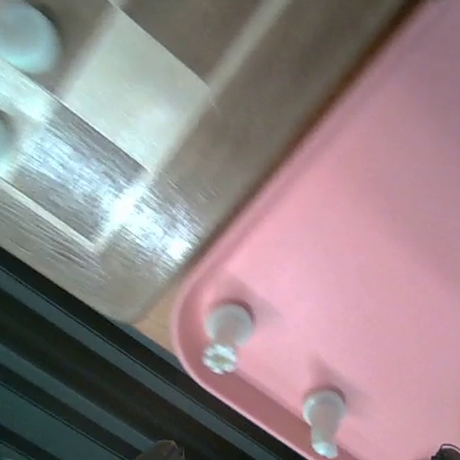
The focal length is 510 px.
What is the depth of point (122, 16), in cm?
13.5
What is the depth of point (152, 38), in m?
0.137
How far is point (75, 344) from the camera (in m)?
0.216
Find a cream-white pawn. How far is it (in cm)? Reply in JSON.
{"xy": [13, 32], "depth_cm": 13.6}
